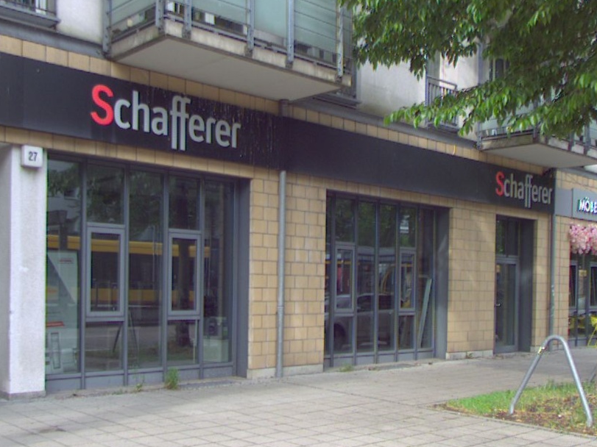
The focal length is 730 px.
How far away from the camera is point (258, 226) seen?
1122 cm

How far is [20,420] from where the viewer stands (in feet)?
23.4

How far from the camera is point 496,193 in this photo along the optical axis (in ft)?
51.6

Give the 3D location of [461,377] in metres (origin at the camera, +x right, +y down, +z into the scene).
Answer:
(2.61, 2.39, 11.79)

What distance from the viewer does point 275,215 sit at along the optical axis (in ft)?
37.6

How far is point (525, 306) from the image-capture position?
17313mm

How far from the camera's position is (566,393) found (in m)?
9.55

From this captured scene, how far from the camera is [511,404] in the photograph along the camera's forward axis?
892cm

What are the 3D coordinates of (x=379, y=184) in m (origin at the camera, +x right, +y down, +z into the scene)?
(1.41, -0.65, 13.24)

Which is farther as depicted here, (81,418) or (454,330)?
(454,330)

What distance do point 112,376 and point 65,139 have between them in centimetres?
311

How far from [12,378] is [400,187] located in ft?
25.5

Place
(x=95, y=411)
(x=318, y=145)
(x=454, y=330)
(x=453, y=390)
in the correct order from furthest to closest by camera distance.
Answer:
(x=454, y=330)
(x=318, y=145)
(x=453, y=390)
(x=95, y=411)

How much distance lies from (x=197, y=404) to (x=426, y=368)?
18.3ft

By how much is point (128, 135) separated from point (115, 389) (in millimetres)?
3212

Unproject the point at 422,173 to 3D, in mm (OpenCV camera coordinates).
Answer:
(2261, -873, 13932)

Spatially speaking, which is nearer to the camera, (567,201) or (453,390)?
(453,390)

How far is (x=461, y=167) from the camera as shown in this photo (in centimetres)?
1486

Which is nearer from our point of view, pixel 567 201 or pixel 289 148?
pixel 289 148

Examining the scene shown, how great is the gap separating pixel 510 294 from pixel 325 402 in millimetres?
10760

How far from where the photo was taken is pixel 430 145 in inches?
568

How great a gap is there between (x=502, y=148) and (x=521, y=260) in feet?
9.98

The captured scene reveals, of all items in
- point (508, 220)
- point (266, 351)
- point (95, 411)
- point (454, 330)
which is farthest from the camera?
point (508, 220)
